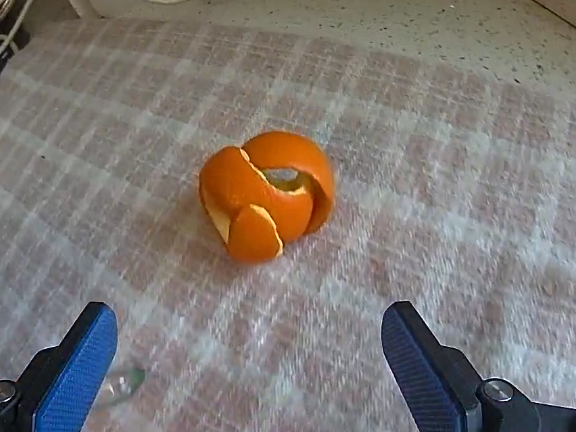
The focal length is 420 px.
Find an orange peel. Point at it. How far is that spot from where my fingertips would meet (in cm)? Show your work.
Where the fingertips would meet: pixel (254, 311), depth ≈ 12.9 cm
Orange peel: pixel (266, 190), depth ≈ 15.3 cm
Ahead = object depth - fingertip depth = 15.3 - 12.9 = 2.4 cm
Right of the fingertips ≈ 0.5 cm
Down from the fingertips ≈ -3.9 cm
Straight-line distance = √(ahead² + right² + down²) = √(2.4² + 0.5² + (-3.9)²) = 4.6 cm
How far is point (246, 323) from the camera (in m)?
0.172
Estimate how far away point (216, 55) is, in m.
0.270
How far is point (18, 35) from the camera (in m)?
0.411
